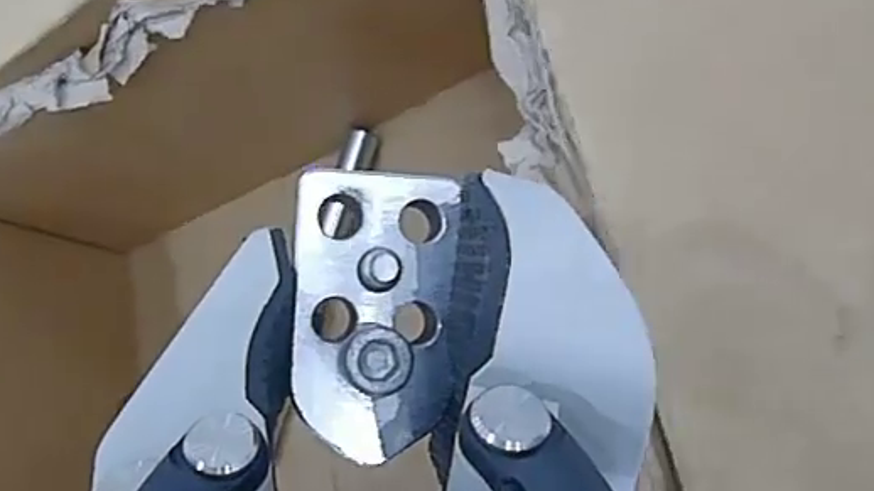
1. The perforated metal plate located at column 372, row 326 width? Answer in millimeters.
21 millimeters
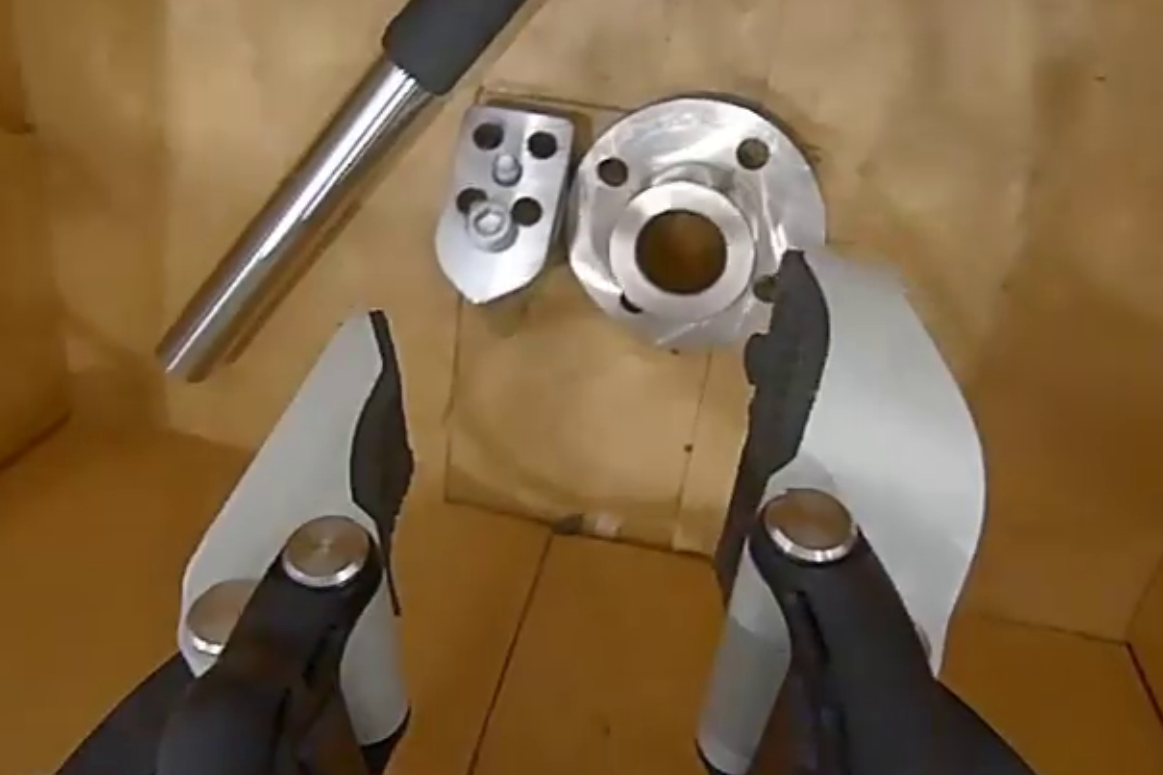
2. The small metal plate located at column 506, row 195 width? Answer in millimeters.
24 millimeters
